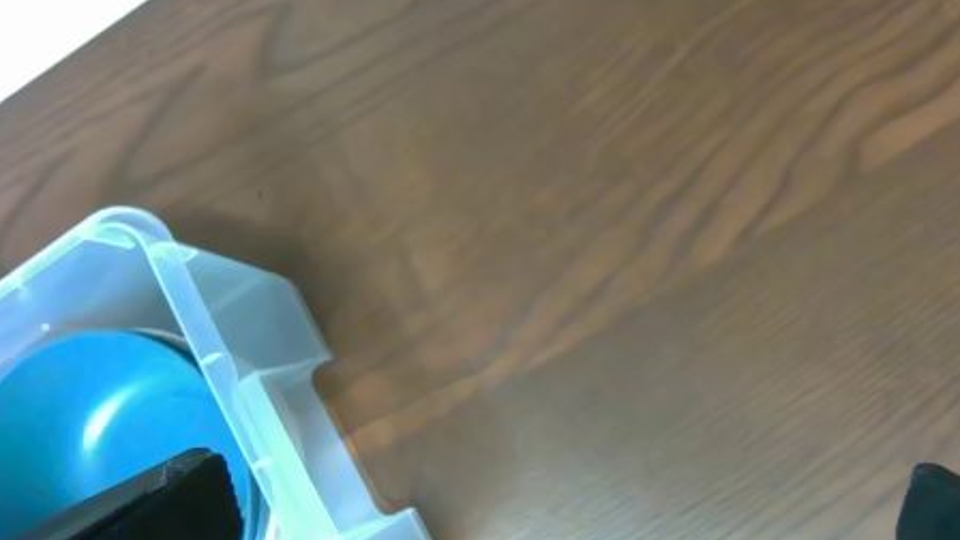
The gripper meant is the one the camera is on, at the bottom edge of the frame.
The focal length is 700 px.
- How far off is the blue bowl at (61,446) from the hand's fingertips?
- About 40.5 cm.
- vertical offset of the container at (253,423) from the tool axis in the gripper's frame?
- It's 12.2 cm down.
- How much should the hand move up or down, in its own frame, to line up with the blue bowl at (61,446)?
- Move 18.2 cm down.
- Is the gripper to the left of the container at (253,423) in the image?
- No
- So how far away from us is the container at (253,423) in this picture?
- Estimated at 30.7 cm.
